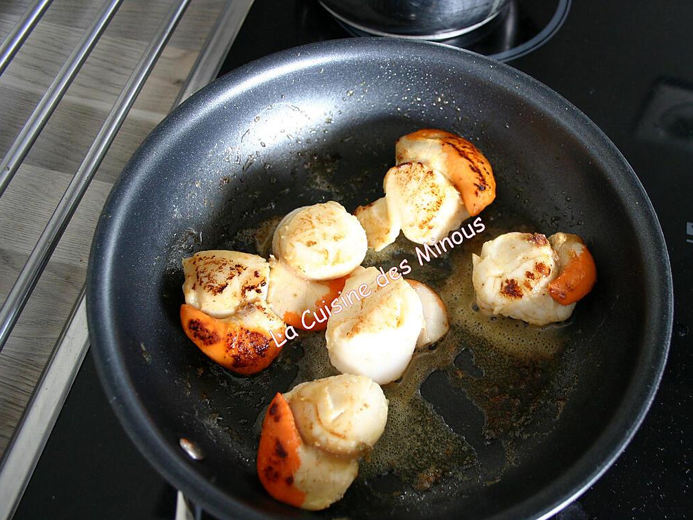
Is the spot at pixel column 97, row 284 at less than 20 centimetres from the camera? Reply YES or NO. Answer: NO.
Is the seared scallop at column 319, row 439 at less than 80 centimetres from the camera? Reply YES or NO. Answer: YES.
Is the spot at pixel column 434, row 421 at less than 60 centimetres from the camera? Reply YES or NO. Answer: YES.
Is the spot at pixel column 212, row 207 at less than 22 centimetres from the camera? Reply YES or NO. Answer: NO.
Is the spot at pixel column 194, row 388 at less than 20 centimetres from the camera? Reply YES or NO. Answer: NO.
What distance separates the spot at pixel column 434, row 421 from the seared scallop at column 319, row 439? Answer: The Euclidean distance from the spot at pixel column 434, row 421 to the seared scallop at column 319, row 439 measures 0.064 metres.
